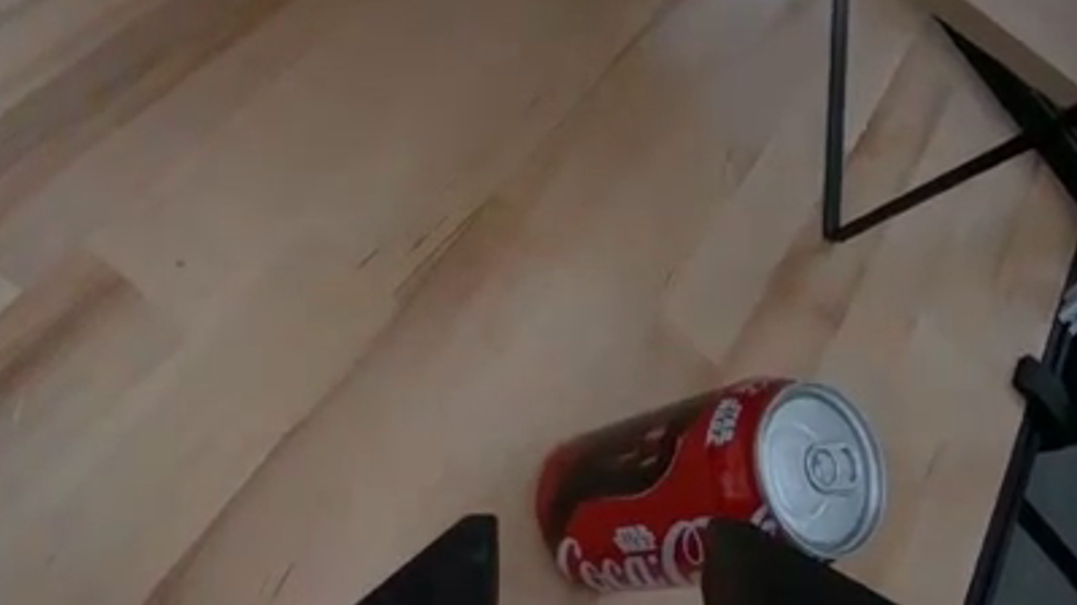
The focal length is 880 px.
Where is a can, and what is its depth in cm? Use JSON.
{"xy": [757, 455], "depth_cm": 25.6}
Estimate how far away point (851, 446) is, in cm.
27.5
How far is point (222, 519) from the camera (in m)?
0.294
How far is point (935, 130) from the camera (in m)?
0.565
